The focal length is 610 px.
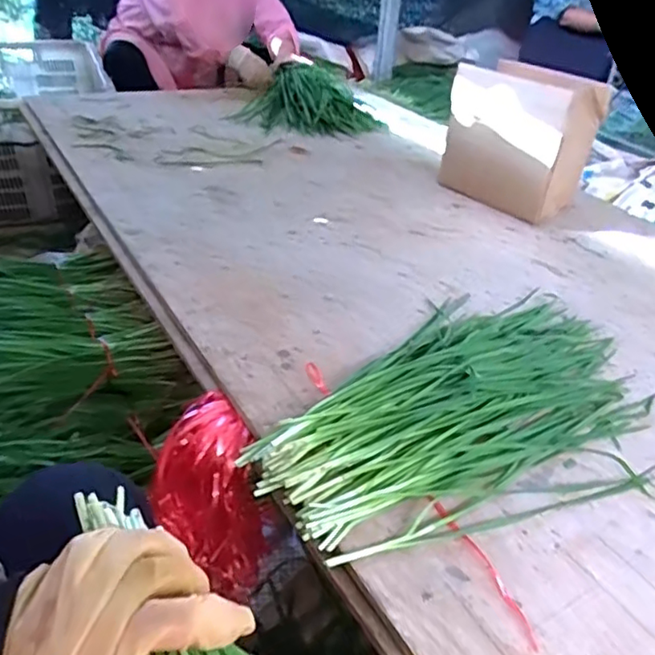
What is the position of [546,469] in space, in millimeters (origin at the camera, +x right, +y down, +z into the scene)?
(207, 135, 573)

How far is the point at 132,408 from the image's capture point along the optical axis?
91.7cm

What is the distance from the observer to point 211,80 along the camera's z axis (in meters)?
1.761

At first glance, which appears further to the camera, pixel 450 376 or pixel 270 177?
pixel 270 177

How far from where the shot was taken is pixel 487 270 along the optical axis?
35.63 inches

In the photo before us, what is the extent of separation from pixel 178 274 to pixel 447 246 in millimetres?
434

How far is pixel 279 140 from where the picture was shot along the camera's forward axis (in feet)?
4.268

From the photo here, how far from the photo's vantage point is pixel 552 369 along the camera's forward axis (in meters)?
0.689

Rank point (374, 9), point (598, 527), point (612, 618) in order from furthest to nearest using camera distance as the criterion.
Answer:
point (374, 9), point (598, 527), point (612, 618)

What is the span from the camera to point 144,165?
44.36 inches

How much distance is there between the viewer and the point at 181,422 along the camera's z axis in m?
0.618

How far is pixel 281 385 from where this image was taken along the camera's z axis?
0.645m

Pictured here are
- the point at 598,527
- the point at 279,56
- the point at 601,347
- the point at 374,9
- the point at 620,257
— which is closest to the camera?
the point at 598,527

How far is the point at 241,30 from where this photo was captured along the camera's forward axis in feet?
5.462

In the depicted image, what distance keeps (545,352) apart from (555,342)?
0.108 feet

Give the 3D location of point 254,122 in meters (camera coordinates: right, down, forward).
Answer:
(-0.166, -0.467, 1.379)

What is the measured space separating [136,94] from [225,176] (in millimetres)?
570

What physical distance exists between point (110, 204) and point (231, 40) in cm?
92.7

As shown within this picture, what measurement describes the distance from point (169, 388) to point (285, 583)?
1.118 ft

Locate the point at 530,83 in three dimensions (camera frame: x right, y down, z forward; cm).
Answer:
(34.3, -41.3, 102.3)

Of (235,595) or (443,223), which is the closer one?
(235,595)

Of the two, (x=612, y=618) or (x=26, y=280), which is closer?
(x=612, y=618)

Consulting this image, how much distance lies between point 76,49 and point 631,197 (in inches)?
67.73
